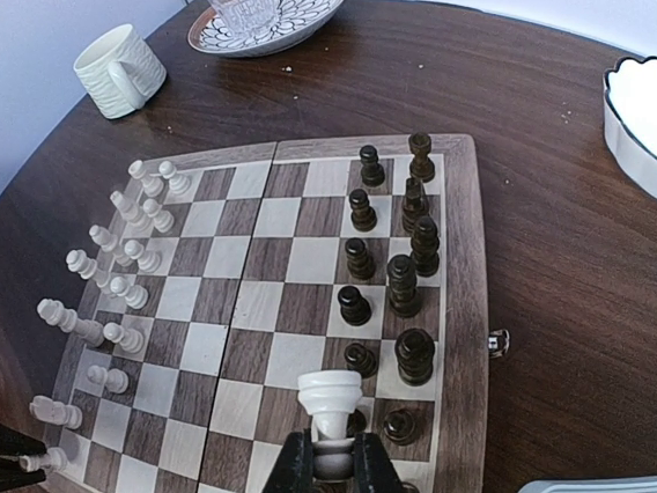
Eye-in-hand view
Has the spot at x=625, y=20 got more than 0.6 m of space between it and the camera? No.
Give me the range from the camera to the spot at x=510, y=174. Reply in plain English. Roughly 0.257 m.
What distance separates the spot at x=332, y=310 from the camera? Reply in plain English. The camera is 0.213 m from the spot at x=332, y=310.
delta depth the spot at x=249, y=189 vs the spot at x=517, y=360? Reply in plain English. 0.076 m more distance.
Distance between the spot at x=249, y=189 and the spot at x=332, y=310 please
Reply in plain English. It's about 0.112 m.
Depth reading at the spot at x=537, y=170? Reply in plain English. 0.254 m from the camera.
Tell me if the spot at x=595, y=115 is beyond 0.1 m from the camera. Yes.
